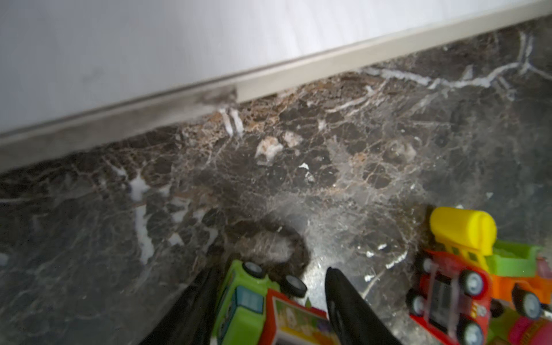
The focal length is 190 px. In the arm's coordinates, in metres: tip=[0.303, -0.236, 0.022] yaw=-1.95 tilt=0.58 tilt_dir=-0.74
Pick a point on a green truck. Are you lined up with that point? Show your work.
Green truck: at (239, 301)
Where the gripper would land: (271, 277)
Offset right in the image: about -0.017 m
Offset up in the image: about 0.003 m
Image right, in the arm's axes = (cos(yaw), sin(yaw)) = (cos(-1.95), sin(-1.95)) = (-0.370, -0.929)
Image up, in the arm's axes = (-sin(yaw), cos(yaw)) = (0.929, -0.370)
Move = offset right * image right + offset up * image up = -0.017 * (-0.370, -0.929) + 0.003 * (0.929, -0.370) = (0.009, 0.015) m
New position = tip + move = (0.303, -0.236) + (0.009, 0.015) = (0.312, -0.221) m
Length of the move = sqrt(0.009^2 + 0.015^2) = 0.017 m
Lined up (within 0.02 m)? 0.017 < 0.02, so yes
